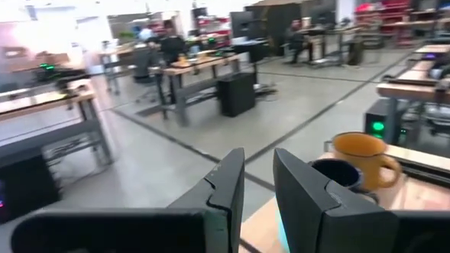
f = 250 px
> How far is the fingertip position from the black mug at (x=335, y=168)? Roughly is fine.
43cm.
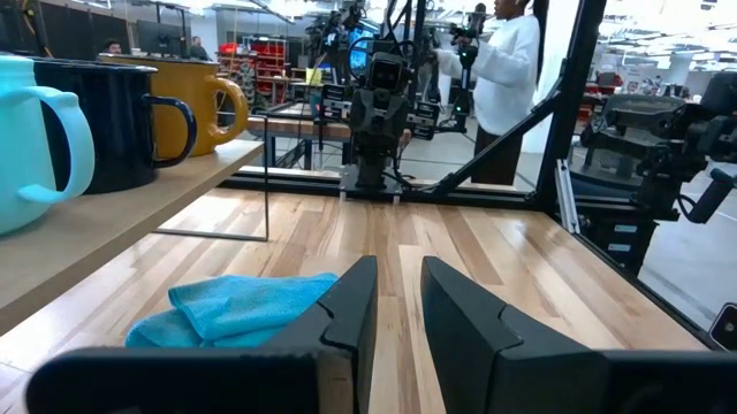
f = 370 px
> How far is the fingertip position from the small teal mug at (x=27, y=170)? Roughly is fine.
21cm.
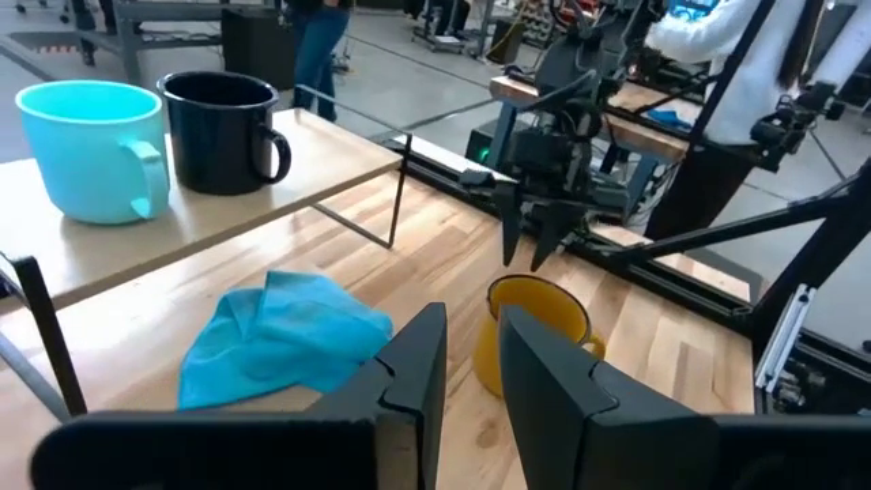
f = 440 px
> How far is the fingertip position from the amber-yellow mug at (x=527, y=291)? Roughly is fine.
40cm.
